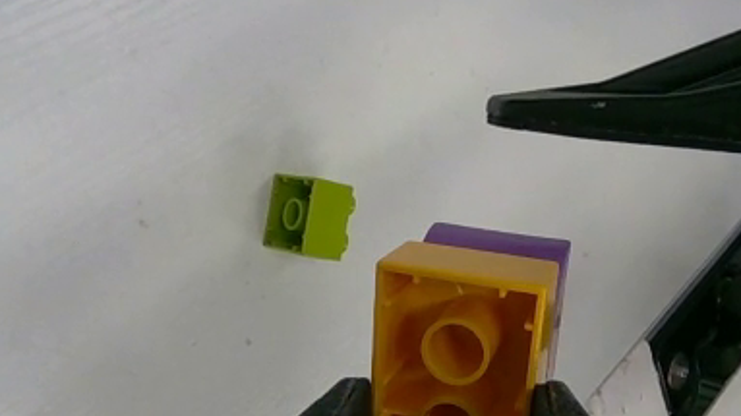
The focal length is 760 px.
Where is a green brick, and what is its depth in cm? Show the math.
Pixel: (310, 208)
Edge pixels: (303, 255), (316, 178)
Apparent span = sqrt((316 - 303)^2 + (255 - 178)^2) = 78 px
Physical span: about 3.0 cm
Distance from the camera = focal length * physical span / apparent span = 760 * 3.0 / 78 = 29.2 cm
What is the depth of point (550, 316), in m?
0.145
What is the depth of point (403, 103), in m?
0.358
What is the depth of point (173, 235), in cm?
29.2
